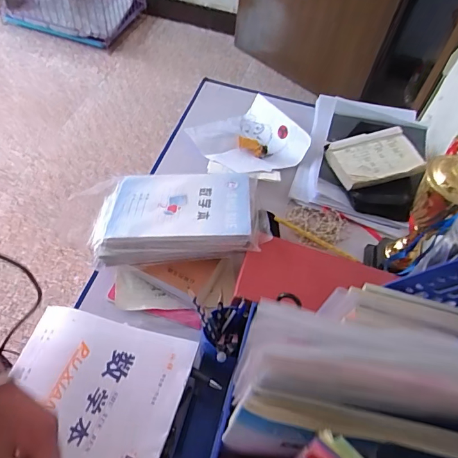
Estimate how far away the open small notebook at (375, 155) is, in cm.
74.7
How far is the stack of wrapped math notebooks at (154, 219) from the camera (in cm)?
62.5
